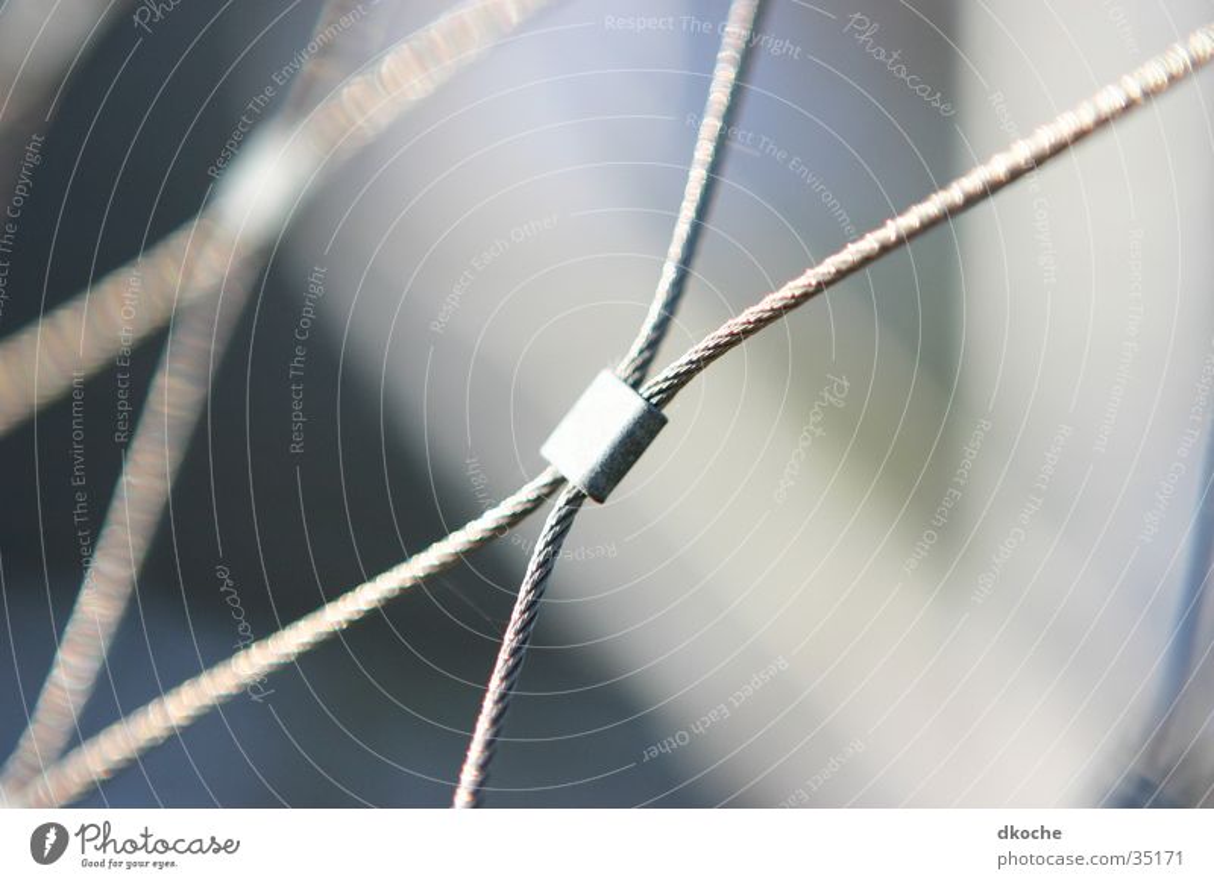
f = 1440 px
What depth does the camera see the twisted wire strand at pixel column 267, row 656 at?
0.102m
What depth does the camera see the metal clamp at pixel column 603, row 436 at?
0.098m
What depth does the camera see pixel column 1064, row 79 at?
0.108m
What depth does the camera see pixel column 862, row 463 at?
0.109m
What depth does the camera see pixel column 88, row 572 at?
0.101m
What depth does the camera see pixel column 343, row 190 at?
0.102m
